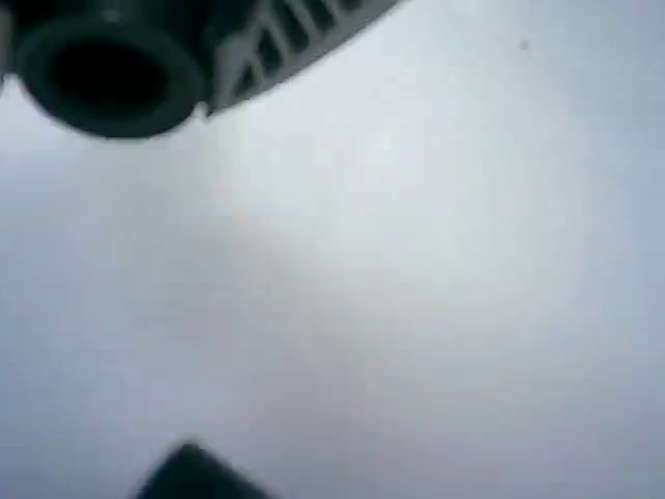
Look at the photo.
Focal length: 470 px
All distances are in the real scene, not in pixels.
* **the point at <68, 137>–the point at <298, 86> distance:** 0.071 m
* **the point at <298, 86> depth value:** 0.129 m
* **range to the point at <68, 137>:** 0.139 m
